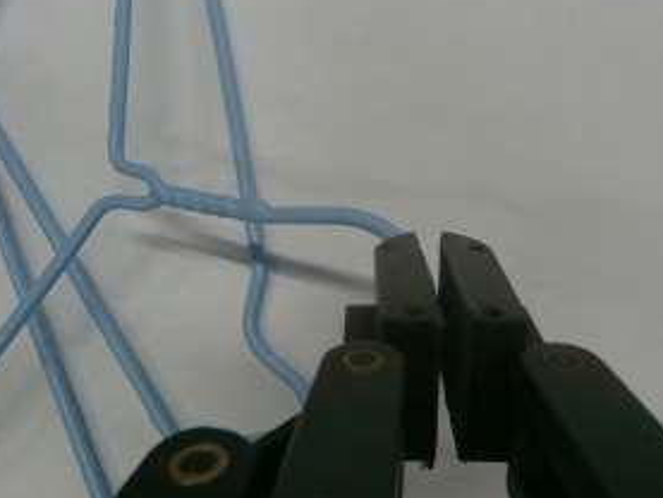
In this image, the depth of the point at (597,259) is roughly 0.139 m.
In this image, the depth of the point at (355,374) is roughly 0.069 m.
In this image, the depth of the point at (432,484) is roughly 0.138 m.
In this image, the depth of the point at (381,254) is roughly 0.101 m.
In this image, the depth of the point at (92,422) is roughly 0.167 m.
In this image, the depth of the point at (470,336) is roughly 0.076 m.
